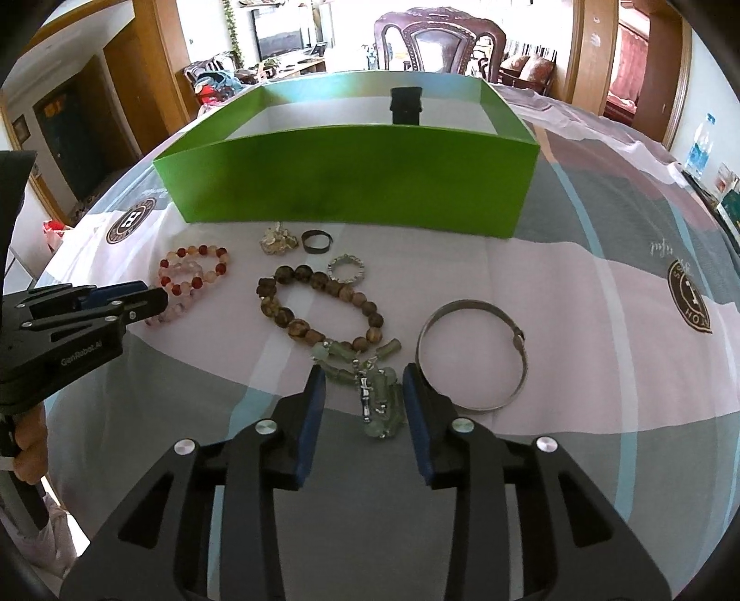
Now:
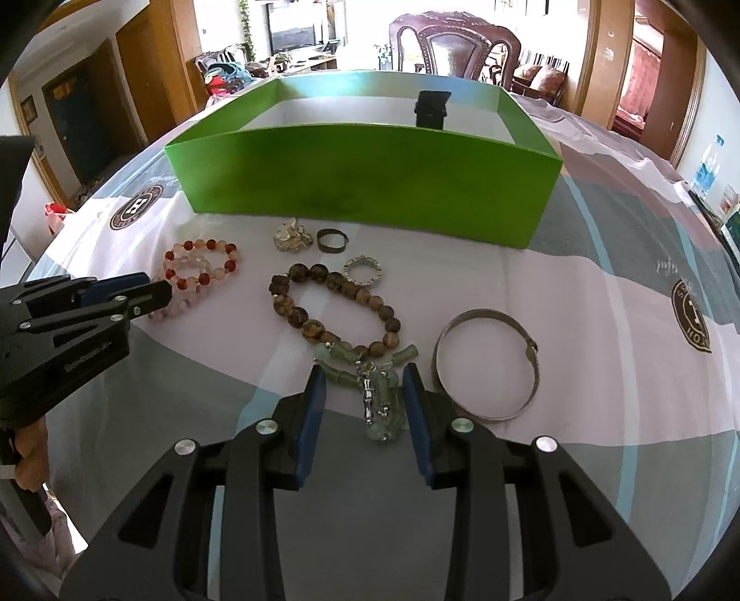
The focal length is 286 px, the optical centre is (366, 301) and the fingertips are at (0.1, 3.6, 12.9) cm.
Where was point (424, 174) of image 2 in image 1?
[401, 171]
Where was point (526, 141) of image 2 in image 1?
[507, 131]
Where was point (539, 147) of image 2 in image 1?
[518, 135]
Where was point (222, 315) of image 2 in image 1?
[214, 318]
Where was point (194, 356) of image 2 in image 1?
[188, 359]
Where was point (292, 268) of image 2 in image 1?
[278, 271]
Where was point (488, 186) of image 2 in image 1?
[466, 177]
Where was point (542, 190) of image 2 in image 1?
[522, 177]
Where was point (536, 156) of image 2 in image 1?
[514, 143]
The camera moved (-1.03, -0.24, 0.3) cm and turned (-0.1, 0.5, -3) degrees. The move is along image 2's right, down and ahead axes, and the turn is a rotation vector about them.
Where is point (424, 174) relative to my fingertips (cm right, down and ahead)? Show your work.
Match in image 1: (401, 171)
Lens distortion: too large to triangulate
Depth: about 14.9 cm
Right of the camera: about 3.3 cm
Down from the camera: about -7.2 cm
Offset = (right, down, depth) - fingertips = (3.3, -7.2, 14.9) - (0.1, 3.6, 12.9) = (3.2, -10.8, 2.0) cm
Would the fingertips close on that exact spot? no
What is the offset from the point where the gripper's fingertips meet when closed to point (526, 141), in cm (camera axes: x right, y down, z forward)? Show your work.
Match in image 1: (507, 131)
Lens distortion: too large to triangulate
Depth: about 16.9 cm
Right of the camera: about 12.4 cm
Down from the camera: about -12.3 cm
Offset = (right, down, depth) - fingertips = (12.4, -12.3, 16.9) - (0.1, 3.6, 12.9) = (12.3, -15.9, 4.0) cm
Would the fingertips close on that exact spot? no
